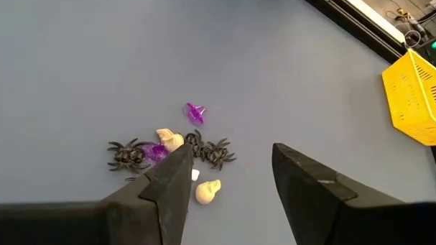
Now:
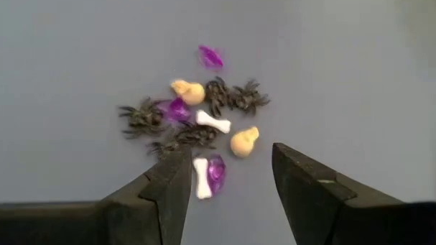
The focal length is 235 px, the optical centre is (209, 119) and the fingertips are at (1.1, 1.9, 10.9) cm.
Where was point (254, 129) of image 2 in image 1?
[218, 182]
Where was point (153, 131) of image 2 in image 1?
[134, 167]
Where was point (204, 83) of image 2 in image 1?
[184, 134]
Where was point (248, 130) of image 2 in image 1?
[212, 181]
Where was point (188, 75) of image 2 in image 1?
[173, 124]
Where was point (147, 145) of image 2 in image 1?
[127, 179]
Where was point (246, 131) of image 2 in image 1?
[211, 182]
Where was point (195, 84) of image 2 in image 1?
[177, 134]
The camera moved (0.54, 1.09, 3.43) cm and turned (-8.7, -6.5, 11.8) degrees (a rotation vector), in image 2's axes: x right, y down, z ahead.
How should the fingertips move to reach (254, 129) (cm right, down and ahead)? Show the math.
In image 1: (218, 182)
Lens distortion: small
Without the rotation = (218, 182) rotated by (8.7, 6.5, -11.8) degrees = (253, 140)
Shift in y = 140 - 129 = 11 px
Pixels from centre = 140 - 119 = 21 px
Depth = (focal length * move down - pixels from centre * move ahead) / shift = (235 * 1.09 - 21 * 3.43) / 11 = (256.15 - 72.03) / 11 = 184.12 / 11 = 16.7 cm
Right of the camera = (x - centre x) * depth / focal length = (254 - 209) * 16.7 / 235 = 3.2 cm
Down from the camera = (y - centre y) * depth / focal length = (129 - 119) * 16.7 / 235 = 0.7 cm
From the fingertips = (right, down, depth) - fingertips = (3.2, 0.7, 16.7) - (1.1, 1.9, 10.9) = (2.1, -1.2, 5.8) cm
Between the fingers? no
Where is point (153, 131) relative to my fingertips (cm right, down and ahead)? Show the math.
In image 1: (134, 167)
Lens distortion: small
Without the rotation = (134, 167) rotated by (8.7, 6.5, -11.8) degrees = (171, 141)
Shift in x = 171 - 153 = 18 px
Pixels from centre = 171 - 209 = -38 px
Depth = (focal length * move right - pixels from centre * move ahead) / shift = (235 * 0.54 - (-38) * 3.43) / 18 = (126.9 - (-130.34)) / 18 = 257.24 / 18 = 14.3 cm
Right of the camera = (x - centre x) * depth / focal length = (153 - 209) * 14.3 / 235 = -3.4 cm
Down from the camera = (y - centre y) * depth / focal length = (131 - 119) * 14.3 / 235 = 0.7 cm
From the fingertips = (right, down, depth) - fingertips = (-3.4, 0.7, 14.3) - (1.1, 1.9, 10.9) = (-4.5, -1.2, 3.4) cm
Between the fingers? no
